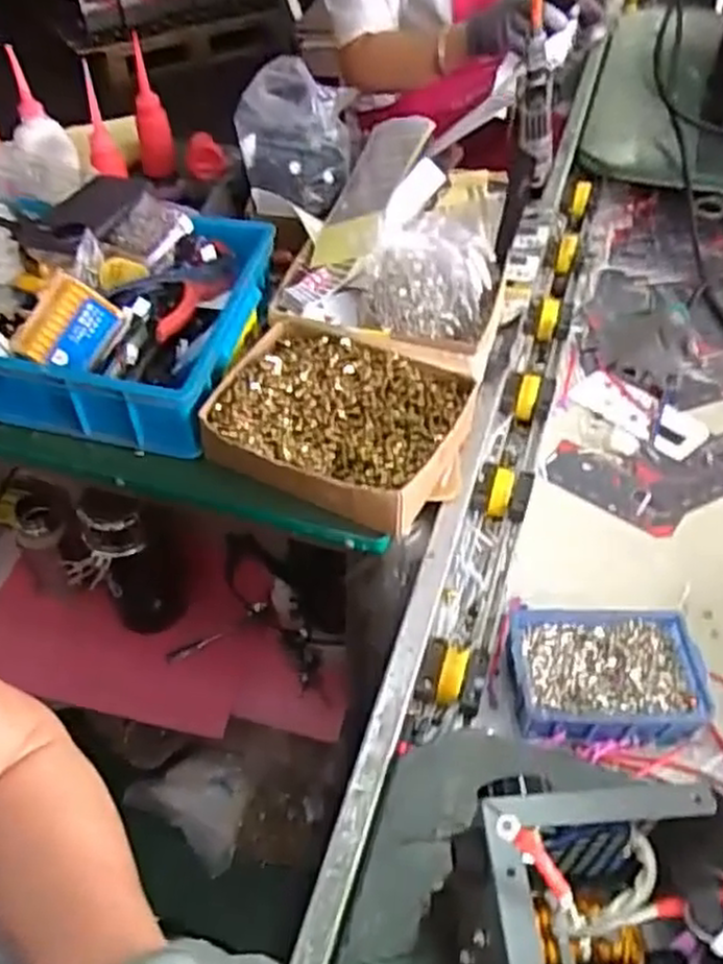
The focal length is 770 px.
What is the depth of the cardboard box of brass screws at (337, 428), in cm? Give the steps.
Endpoints: (221, 379), (459, 481)
Real span: about 23.9 cm
Apparent span = sqrt((459 - 221)^2 + (481 - 379)^2) = 259 px
Depth = focal length * real span / apparent span = 770 * 23.9 / 259 = 71.1 cm
